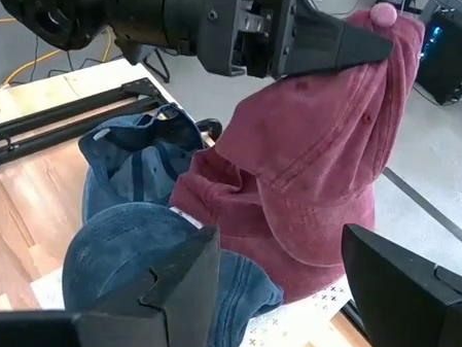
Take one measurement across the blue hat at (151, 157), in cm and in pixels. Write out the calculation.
Actual size: about 19.6 cm
Edge pixels: (89, 171), (202, 146)
Size in pixels = sqrt((202 - 89)^2 + (171 - 146)^2) = 116 px
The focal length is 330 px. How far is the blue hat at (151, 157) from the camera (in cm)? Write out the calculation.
Depth = focal length * actual size / size in pixels = 330 * 19.6 / 116 = 55.8 cm
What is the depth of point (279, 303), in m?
0.310
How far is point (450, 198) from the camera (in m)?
1.898
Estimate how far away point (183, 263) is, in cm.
7.5
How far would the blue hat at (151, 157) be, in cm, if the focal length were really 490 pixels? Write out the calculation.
Depth = focal length * actual size / size in pixels = 490 * 19.6 / 116 = 82.8 cm
